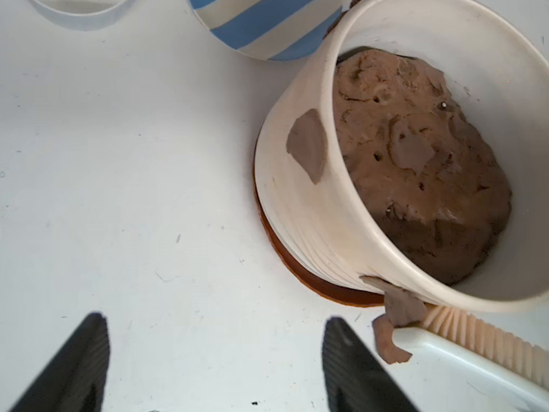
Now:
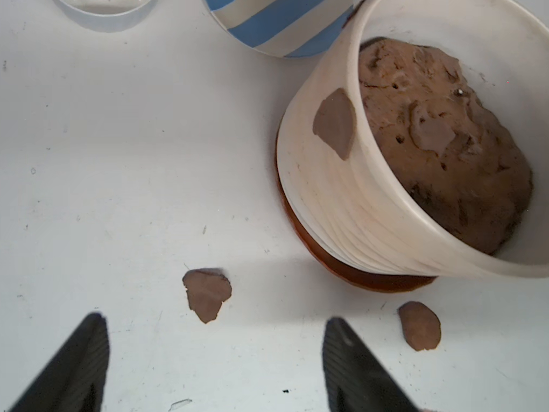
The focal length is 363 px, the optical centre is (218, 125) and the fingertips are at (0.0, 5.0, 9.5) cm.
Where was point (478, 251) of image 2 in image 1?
[443, 283]
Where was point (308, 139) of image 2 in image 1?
[282, 156]
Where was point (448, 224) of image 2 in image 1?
[421, 246]
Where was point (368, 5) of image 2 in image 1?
[349, 18]
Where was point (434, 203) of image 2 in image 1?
[409, 224]
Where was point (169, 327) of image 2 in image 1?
[138, 338]
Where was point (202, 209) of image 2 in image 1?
[177, 217]
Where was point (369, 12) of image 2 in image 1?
[349, 25]
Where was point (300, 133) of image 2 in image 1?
[275, 148]
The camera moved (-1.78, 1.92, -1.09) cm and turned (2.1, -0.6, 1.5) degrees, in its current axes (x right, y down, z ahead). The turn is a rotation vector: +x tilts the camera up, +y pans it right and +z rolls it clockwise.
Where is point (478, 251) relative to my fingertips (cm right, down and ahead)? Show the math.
Match in image 1: (443, 283)
Lens distortion: small
With the camera's turn undone = (443, 283) rotated by (-2.1, 0.6, -1.5) degrees = (456, 294)
Parallax in y = 294 - 251 = 43 px
Pixels from centre = 294 - 125 = 169 px
Depth = (focal length × move down - pixels from centre × move ahead) / parallax = (363 × 1.92 - 169 × (-1.09)) / 43 = (696.96 - (-184.21)) / 43 = 881.17 / 43 = 20.5 cm
Right of the camera ≈ 14.7 cm
Down from the camera ≈ 6.7 cm
Offset = (right, down, depth) - fingertips = (14.7, 6.7, 20.5) - (0.0, 5.0, 9.5) = (14.7, 1.7, 11.0) cm
Would the fingertips close on that exact spot? no
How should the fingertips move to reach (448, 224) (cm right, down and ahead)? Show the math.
Match in image 1: (421, 246)
Lens distortion: small
With the camera's turn undone = (421, 246) rotated by (-2.1, 0.6, -1.5) degrees = (432, 256)
Parallax in y = 256 - 224 = 32 px
Pixels from centre = 256 - 125 = 131 px
Depth = (focal length × move down - pixels from centre × move ahead) / parallax = (363 × 1.92 - 131 × (-1.09)) / 32 = (696.96 - (-142.79)) / 32 = 839.75 / 32 = 26.2 cm
Right of the camera ≈ 16.6 cm
Down from the camera ≈ 6.7 cm
Offset = (right, down, depth) - fingertips = (16.6, 6.7, 26.2) - (0.0, 5.0, 9.5) = (16.6, 1.7, 16.7) cm
Would the fingertips close on that exact spot? no
